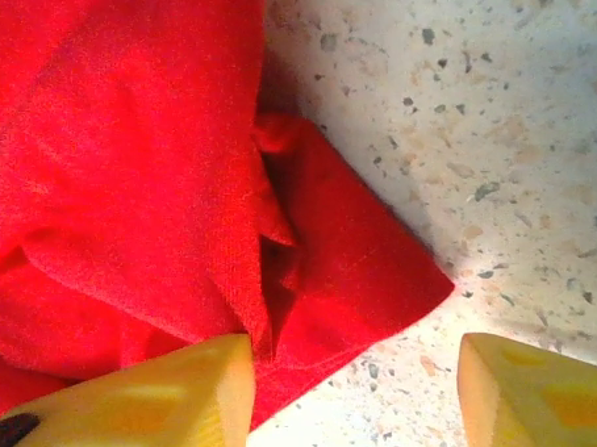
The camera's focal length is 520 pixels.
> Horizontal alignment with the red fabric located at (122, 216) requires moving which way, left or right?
left
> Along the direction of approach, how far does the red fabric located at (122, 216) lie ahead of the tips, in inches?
1.0 in
